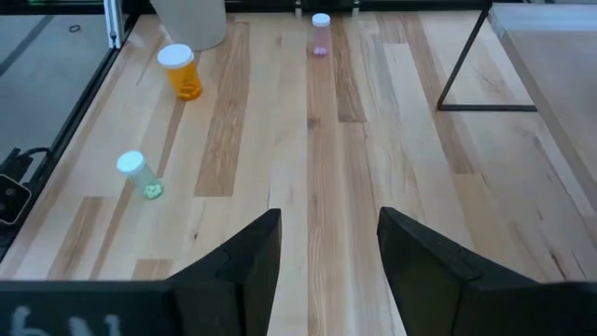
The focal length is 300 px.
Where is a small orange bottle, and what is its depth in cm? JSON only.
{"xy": [174, 56], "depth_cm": 39.6}
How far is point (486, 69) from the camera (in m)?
0.477
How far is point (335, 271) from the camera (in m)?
0.304
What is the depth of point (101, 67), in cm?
48.8
